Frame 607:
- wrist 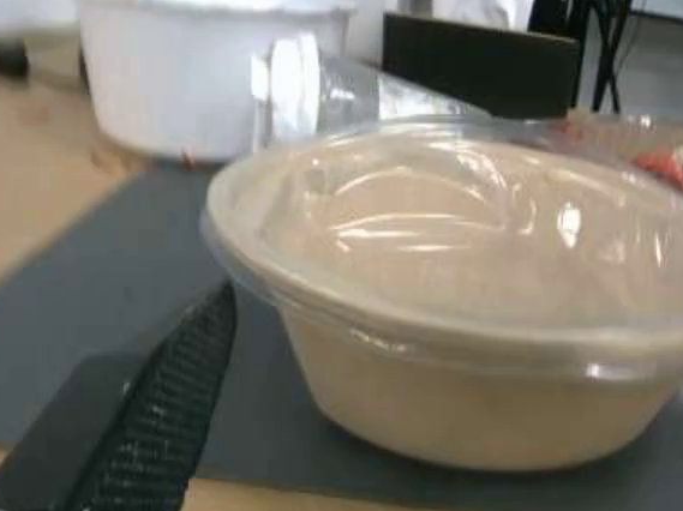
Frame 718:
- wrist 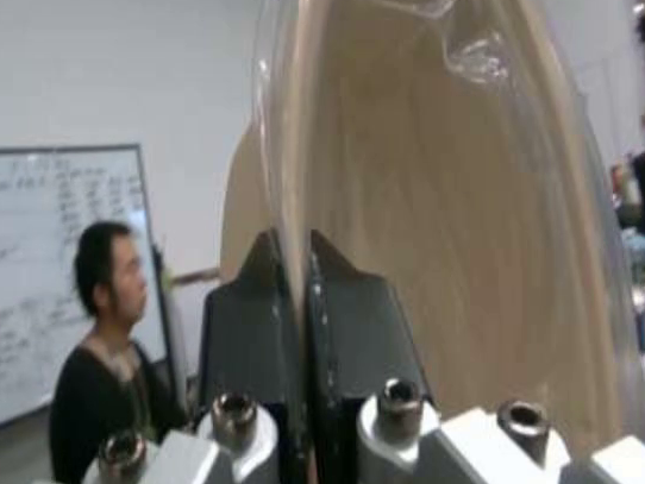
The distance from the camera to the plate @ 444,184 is 7.8 inches.
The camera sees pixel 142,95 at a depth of 123.6 inches.
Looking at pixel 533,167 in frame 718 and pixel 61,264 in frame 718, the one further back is pixel 61,264 in frame 718.
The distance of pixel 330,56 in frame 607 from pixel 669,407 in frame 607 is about 9.6 inches.
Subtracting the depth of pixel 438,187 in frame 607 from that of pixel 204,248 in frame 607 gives 3.4 inches.
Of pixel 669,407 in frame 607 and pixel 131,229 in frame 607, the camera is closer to pixel 669,407 in frame 607.
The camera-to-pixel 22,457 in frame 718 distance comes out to 97.0 inches.
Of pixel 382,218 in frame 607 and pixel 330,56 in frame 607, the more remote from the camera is pixel 330,56 in frame 607.
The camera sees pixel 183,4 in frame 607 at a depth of 15.2 inches.
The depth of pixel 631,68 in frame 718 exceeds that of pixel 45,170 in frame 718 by 112.0 inches.
